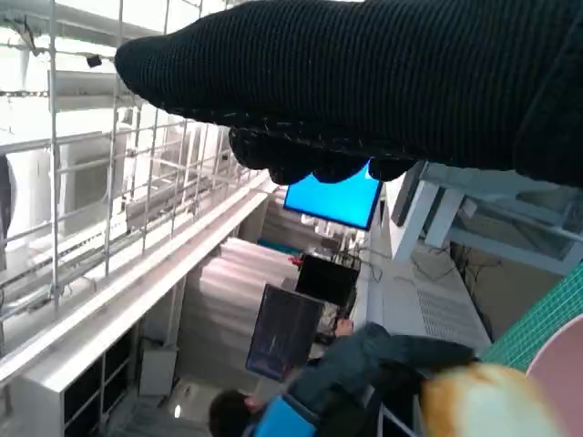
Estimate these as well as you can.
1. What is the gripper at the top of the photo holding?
It does not appear to be holding anything.
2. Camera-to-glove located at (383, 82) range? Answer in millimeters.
61 millimeters
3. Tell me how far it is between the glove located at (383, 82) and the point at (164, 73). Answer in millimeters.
43 millimeters
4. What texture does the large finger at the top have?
It has a ribbed, knit-like texture.
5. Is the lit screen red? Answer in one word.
No
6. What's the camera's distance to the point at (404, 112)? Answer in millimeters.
61 millimeters
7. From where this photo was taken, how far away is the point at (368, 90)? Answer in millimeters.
62 millimeters
